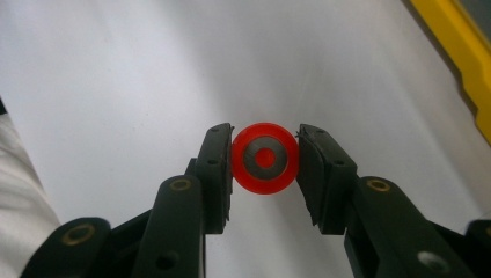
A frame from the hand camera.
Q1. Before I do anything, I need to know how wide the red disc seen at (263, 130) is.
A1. 2.3 centimeters.

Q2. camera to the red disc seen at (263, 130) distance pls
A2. 8.5 centimeters.

